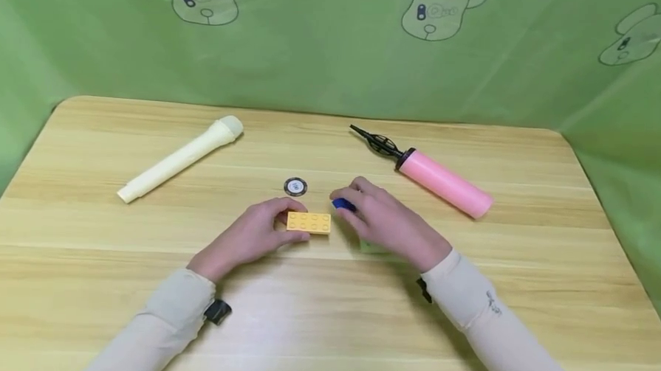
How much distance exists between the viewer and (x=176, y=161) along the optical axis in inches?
22.54

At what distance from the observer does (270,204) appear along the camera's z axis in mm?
488

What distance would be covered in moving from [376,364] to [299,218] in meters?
0.23

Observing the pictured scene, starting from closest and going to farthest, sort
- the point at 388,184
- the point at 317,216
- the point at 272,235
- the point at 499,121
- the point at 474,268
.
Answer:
1. the point at 474,268
2. the point at 272,235
3. the point at 317,216
4. the point at 388,184
5. the point at 499,121

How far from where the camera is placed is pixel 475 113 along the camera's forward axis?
2.317 feet

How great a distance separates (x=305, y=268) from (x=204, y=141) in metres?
0.28

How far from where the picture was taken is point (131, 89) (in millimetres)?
605

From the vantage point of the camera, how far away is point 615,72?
604 mm

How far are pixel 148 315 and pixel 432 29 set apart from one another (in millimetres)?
548

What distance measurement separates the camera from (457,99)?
66.1cm

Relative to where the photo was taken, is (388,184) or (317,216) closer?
(317,216)

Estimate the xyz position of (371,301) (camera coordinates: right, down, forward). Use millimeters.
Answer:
(57, 183, 528)

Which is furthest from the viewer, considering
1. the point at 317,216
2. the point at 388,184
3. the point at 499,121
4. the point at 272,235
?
the point at 499,121

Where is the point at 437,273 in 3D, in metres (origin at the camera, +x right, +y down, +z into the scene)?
(0.121, 0.111, 0.423)

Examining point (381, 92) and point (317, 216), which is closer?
point (317, 216)

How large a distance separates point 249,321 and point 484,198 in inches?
16.22

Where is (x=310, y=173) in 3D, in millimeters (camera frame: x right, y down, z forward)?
(-36, -24, 629)

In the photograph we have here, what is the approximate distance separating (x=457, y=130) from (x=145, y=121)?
0.60 metres

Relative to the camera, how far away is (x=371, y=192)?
0.47 meters

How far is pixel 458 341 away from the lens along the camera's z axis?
51.6 cm

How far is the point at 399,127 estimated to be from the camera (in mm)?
695

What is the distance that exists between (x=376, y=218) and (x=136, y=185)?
0.37 meters

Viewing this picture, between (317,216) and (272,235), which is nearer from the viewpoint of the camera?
(272,235)
